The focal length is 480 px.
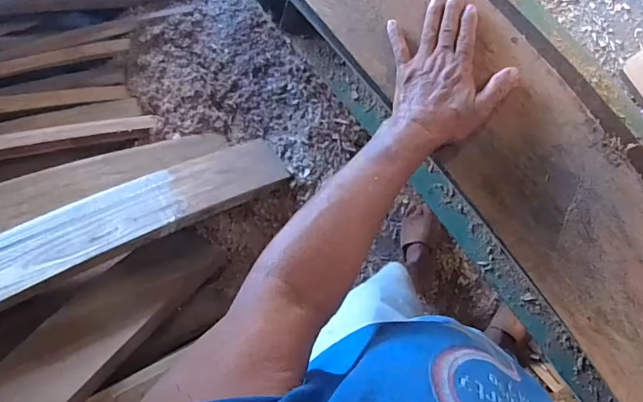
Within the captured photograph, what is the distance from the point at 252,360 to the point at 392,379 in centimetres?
8.8

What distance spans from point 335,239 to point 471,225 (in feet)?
0.903

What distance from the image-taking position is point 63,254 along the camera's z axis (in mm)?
959

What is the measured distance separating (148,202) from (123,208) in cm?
7.1

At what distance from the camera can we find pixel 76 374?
81.6cm

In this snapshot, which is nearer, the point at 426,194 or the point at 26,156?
the point at 426,194

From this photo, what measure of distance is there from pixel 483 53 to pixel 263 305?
1.152ft

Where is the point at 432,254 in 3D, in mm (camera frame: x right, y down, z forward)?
(298, 145, 1252)

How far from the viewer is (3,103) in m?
1.160

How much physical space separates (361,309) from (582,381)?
13.29 inches

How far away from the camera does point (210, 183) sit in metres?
1.276

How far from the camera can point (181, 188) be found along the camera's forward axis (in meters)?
1.215

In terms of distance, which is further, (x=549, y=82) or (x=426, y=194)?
(x=426, y=194)

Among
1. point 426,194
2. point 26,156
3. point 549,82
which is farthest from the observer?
point 26,156

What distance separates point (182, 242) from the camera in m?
1.357

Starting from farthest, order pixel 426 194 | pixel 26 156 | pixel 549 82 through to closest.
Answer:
pixel 26 156, pixel 426 194, pixel 549 82

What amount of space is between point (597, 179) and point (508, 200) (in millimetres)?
97

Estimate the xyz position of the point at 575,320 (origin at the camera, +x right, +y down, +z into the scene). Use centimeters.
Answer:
(26.0, 12.5, 42.9)

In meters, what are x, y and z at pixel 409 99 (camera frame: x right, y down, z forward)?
(0.089, -0.105, 0.473)

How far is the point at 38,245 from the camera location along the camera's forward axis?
0.922 metres

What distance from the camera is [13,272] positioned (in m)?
0.854

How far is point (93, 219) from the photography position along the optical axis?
1050mm
